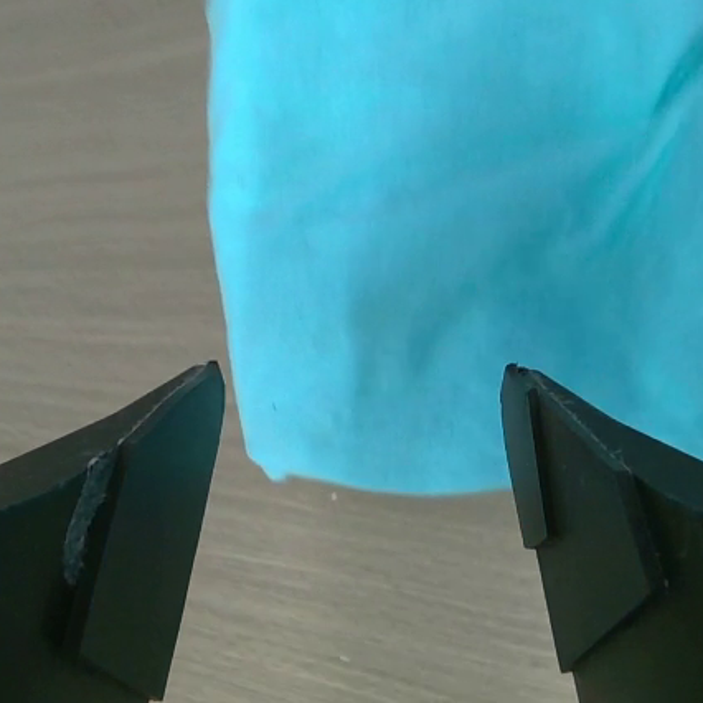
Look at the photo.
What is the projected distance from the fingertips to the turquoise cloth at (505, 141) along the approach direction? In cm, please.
9.9

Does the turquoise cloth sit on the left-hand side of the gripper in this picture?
No.

